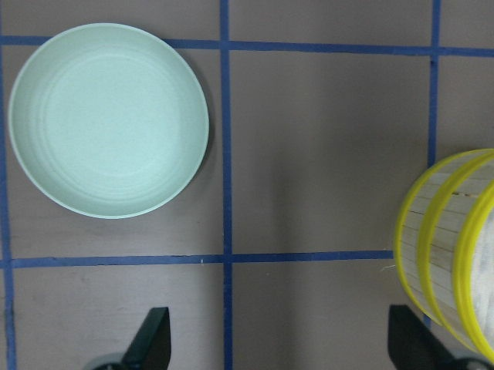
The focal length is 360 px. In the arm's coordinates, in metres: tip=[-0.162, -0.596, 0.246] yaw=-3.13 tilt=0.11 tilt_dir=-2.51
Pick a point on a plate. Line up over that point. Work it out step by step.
Plate: pixel (109, 123)
Spot straight below the gripper: (240, 226)
Gap right in the image: about -0.143 m
Gap up in the image: about 0.118 m
Image right, in the arm's axes = (cos(yaw), sin(yaw)) = (cos(-3.13), sin(-3.13)) = (-1.000, -0.012)
Image up, in the arm's axes = (-sin(yaw), cos(yaw)) = (0.012, -1.000)
Move = gap right * image right + gap up * image up = -0.143 * (-1.000, -0.012) + 0.118 * (0.012, -1.000) = (0.144, -0.116) m
Target = tip + move = (-0.162, -0.596) + (0.144, -0.116) = (-0.018, -0.712) m
Length of the move = sqrt(0.144^2 + (-0.116)^2) = 0.185 m
Lined up before moving (within 0.02 m)? 0.185 >= 0.02, so no
